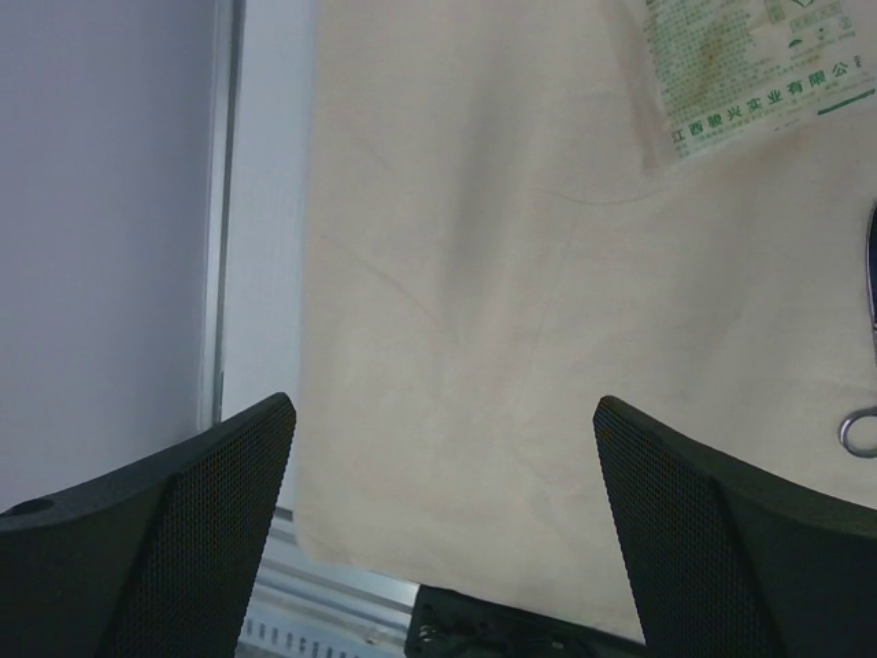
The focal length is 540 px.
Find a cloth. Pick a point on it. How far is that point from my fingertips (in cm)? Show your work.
Where the fingertips would meet: at (443, 406), depth: about 14.9 cm
Cloth: at (500, 280), depth: about 29.6 cm
Ahead = object depth - fingertip depth = 29.6 - 14.9 = 14.7 cm
Right of the fingertips: about 3.0 cm
Down from the fingertips: about -4.9 cm
Total distance = sqrt(ahead^2 + right^2 + down^2) = sqrt(14.7^2 + 3.0^2 + (-4.9)^2) = 15.8 cm
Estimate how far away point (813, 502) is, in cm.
7.7
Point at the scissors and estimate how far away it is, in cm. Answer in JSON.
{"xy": [847, 421], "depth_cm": 27.9}
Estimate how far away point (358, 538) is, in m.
0.37
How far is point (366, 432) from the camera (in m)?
0.34
